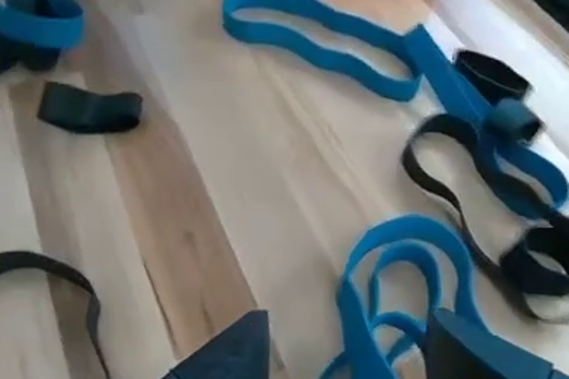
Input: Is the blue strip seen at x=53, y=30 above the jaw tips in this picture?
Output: Yep.
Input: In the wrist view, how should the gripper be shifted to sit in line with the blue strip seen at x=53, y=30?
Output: Approximately 6.2 inches left and 2.9 inches up.
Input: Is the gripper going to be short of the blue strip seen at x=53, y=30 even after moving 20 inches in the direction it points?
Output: nope
